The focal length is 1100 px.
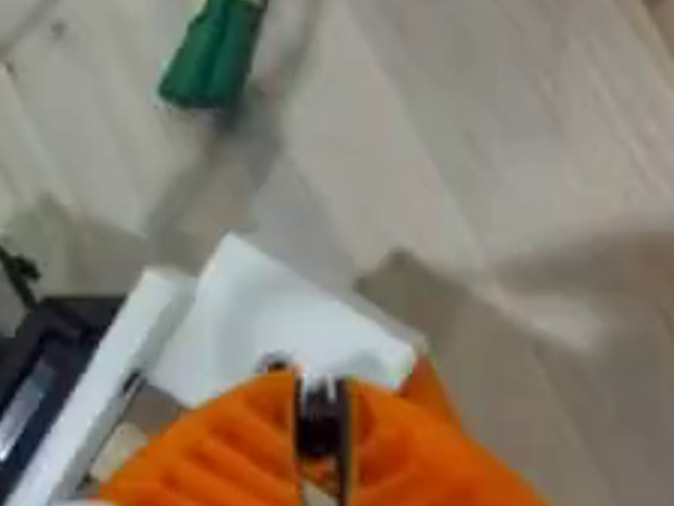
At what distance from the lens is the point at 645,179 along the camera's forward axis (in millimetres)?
400

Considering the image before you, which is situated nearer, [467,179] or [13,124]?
[467,179]

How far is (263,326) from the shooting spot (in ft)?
0.813

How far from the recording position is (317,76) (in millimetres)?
429

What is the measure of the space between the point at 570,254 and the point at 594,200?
2.1 cm

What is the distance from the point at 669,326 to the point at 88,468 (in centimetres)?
23.0

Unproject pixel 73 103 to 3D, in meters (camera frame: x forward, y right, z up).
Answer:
(0.453, -0.108, 0.060)

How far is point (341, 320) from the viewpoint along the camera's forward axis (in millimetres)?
244

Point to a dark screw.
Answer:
(314, 423)

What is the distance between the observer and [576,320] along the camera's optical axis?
0.405m

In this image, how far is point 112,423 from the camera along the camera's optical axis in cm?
24.8

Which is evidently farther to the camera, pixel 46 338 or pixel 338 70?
pixel 338 70

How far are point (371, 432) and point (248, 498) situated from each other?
0.023 m

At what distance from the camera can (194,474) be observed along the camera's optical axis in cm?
16.6

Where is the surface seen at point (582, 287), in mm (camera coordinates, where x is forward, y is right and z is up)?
(405, 89, -13)

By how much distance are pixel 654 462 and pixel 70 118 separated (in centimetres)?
26.5

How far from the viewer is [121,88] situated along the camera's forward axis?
0.448 m

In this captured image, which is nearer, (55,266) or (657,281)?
(657,281)
